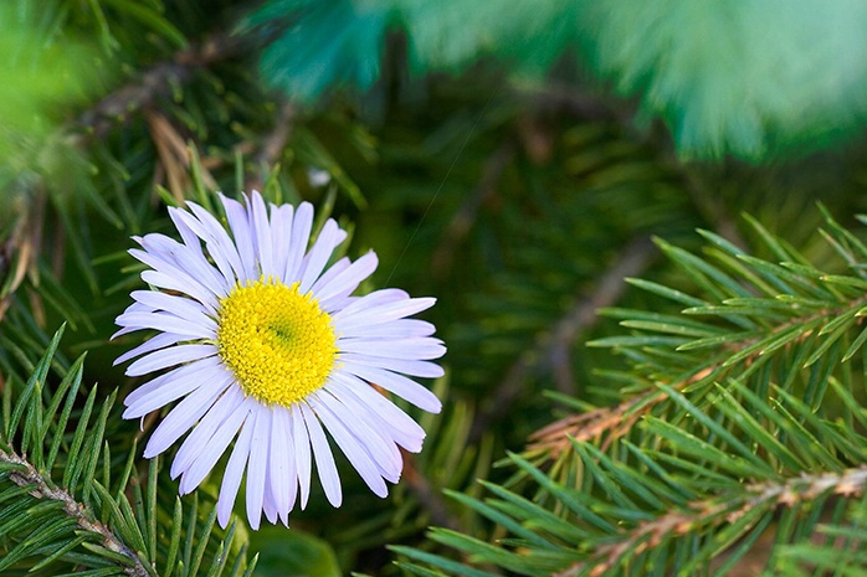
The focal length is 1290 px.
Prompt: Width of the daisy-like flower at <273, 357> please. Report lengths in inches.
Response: 1.5 inches

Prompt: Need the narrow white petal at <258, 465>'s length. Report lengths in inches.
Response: 0.5 inches

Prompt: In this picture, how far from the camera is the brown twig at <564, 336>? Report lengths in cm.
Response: 21.8 centimetres

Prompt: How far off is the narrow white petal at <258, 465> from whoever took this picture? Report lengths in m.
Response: 0.137 metres

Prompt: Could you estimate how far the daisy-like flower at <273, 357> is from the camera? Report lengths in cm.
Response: 14.2 centimetres

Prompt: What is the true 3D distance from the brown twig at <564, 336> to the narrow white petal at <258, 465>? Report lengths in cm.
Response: 9.1 centimetres

